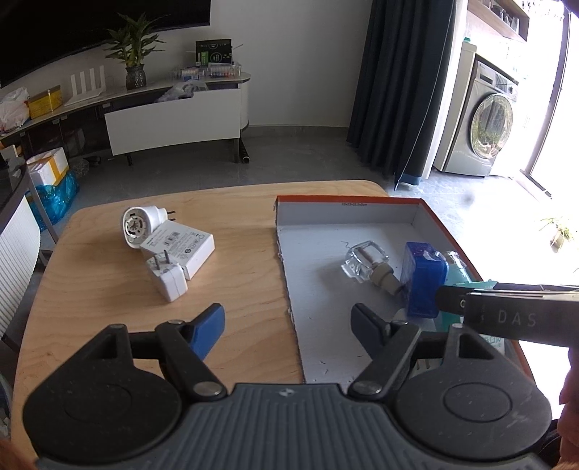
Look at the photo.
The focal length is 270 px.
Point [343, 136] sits 1.749 m from the camera.
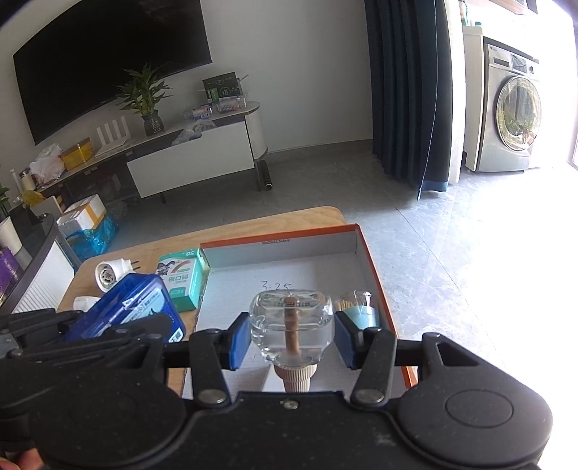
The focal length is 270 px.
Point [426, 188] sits 1.161 m from the camera.
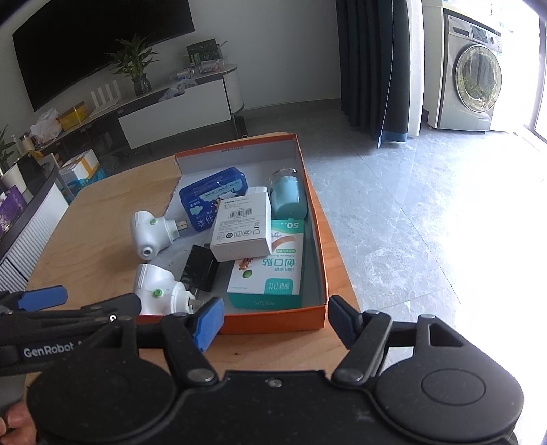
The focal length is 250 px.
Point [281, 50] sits 1.347 m from the camera.
